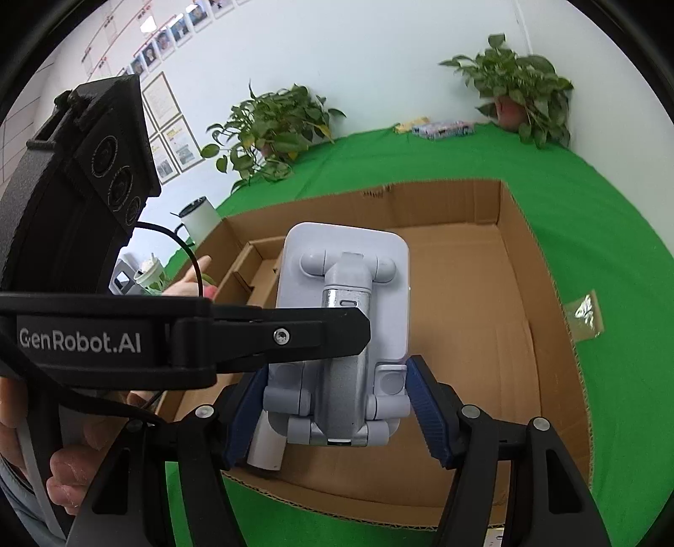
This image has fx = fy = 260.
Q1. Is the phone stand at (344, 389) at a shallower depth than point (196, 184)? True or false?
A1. True.

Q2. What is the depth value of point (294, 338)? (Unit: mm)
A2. 80 millimeters.

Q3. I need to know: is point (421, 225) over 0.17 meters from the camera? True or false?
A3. True.

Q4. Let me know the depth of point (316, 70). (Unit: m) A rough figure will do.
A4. 0.76 meters.

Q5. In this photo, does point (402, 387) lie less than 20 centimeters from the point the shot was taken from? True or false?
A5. True.

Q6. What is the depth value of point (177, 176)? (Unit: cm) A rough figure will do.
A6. 131 centimeters.

